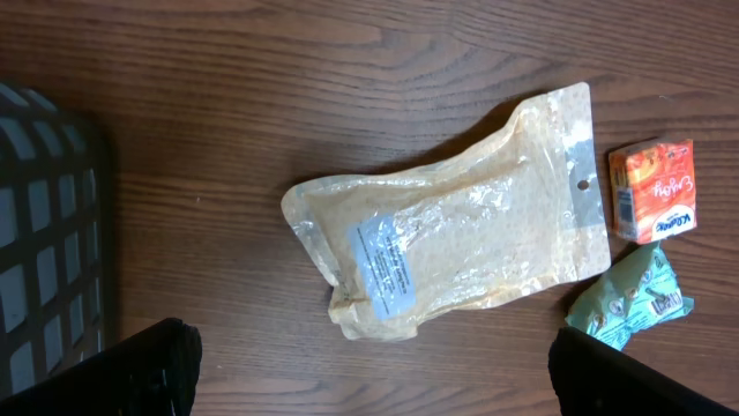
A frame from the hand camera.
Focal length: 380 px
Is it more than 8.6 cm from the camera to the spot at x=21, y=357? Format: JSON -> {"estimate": true}
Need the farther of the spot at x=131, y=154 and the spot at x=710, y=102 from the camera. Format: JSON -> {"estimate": "spot at x=710, y=102"}
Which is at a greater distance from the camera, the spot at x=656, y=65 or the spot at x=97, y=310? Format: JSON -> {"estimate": "spot at x=656, y=65"}
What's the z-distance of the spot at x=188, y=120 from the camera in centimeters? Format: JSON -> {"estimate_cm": 26}
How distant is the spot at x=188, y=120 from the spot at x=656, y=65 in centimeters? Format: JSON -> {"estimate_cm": 36}
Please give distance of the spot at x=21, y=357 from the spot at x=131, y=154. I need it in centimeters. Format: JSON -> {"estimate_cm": 14}
